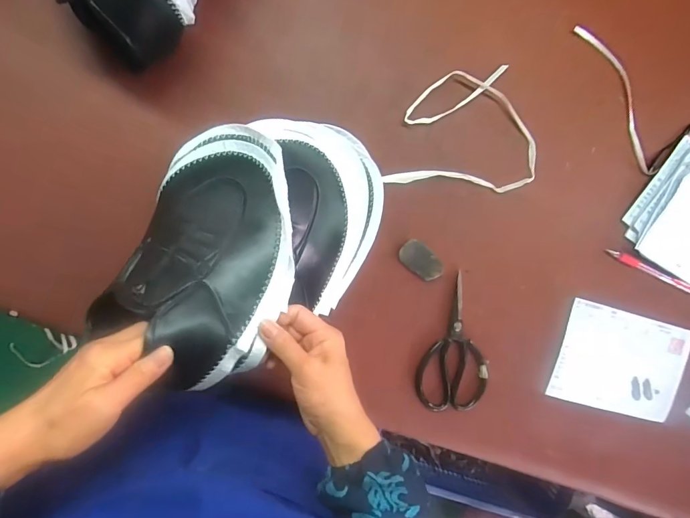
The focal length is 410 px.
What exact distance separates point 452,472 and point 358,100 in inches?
44.68

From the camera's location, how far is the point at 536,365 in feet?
1.95

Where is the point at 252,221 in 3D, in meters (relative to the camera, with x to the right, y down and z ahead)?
(-0.092, -0.037, 0.408)

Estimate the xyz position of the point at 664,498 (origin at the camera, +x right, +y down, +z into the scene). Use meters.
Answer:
(0.661, 0.494, 0.852)

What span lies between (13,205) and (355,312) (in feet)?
1.72

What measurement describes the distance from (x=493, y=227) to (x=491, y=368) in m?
0.20

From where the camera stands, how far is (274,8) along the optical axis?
0.49m

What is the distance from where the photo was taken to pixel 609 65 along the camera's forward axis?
1.902ft

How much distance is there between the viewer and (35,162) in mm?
611

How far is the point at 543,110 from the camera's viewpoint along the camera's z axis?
0.58m

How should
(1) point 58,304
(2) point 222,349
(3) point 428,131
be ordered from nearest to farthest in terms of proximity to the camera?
(2) point 222,349 < (3) point 428,131 < (1) point 58,304

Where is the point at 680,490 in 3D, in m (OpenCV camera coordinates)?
(0.668, 0.459, 0.819)

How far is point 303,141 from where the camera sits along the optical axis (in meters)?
0.49

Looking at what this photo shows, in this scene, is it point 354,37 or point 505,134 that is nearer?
point 354,37

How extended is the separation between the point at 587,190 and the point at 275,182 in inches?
17.63

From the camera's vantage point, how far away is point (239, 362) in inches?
15.36

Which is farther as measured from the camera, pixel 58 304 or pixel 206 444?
pixel 58 304

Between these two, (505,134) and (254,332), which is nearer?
(254,332)

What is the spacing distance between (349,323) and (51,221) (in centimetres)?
49.4

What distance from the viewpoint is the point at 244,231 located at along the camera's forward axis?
404 millimetres

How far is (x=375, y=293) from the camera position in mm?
554

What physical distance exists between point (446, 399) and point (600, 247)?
31.3 centimetres

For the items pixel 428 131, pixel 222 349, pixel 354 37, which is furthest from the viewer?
pixel 428 131
